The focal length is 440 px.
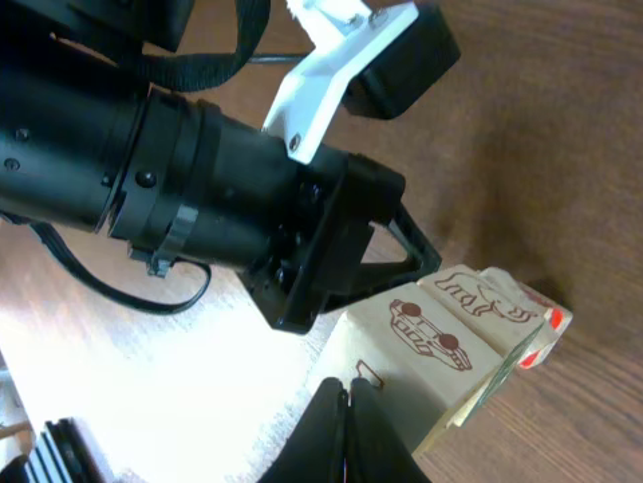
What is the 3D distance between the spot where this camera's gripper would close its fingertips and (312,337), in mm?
206

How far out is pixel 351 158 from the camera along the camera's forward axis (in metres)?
0.14

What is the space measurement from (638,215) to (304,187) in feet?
0.52

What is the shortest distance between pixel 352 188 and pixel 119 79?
8.1 cm

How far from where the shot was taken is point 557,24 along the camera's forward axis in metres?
0.23

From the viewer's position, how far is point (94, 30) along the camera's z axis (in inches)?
4.91

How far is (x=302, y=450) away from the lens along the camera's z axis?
0.06 m

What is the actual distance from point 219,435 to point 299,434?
0.30 metres

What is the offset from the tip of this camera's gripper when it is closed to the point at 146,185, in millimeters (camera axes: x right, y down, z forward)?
(-61, -53, 49)

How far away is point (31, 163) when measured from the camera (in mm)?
128

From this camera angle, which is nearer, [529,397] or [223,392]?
[529,397]

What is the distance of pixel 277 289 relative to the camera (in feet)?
0.52

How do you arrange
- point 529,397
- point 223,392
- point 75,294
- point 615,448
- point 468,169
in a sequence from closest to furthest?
point 615,448 < point 529,397 < point 468,169 < point 223,392 < point 75,294

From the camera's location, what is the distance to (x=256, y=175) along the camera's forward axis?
15.7 centimetres

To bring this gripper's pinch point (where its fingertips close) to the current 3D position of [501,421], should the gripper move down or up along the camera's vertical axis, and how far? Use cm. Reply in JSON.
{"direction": "down", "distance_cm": 5.8}

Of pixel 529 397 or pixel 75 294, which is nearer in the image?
pixel 529 397

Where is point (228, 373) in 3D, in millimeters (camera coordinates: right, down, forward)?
(-71, 102, 340)

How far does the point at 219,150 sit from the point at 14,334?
0.59 m

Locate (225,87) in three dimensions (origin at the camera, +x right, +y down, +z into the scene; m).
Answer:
(-0.086, -0.139, 0.398)

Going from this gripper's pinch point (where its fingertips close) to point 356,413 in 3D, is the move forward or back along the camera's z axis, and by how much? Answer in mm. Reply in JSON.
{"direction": "back", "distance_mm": 20}

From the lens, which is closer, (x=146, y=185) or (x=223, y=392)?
(x=146, y=185)

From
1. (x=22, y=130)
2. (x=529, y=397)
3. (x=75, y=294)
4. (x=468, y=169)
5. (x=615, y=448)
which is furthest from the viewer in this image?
(x=75, y=294)

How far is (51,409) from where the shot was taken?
1.644ft

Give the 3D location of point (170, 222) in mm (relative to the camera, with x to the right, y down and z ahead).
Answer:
(-51, -7, 150)

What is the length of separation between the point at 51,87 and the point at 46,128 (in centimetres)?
1.2

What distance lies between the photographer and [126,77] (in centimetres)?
14.1

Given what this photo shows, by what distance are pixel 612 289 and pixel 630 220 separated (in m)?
0.03
